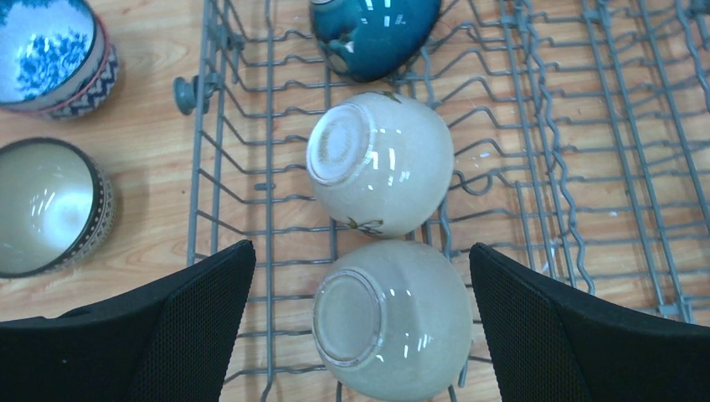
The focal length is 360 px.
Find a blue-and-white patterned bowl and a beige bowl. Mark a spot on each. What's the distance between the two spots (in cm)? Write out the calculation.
Blue-and-white patterned bowl: at (53, 41), depth: about 33.9 cm
Beige bowl: at (380, 144), depth: about 24.0 cm
Offset in the image plane: about 32.6 cm
Depth offset = 33.9 - 24.0 = 9.9 cm
Distance = sqrt(offset in the image plane^2 + depth offset^2) = sqrt(32.6^2 + 9.9^2) = 34.1 cm
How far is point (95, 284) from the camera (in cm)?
32.0
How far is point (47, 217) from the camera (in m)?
0.318
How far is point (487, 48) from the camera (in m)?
0.362
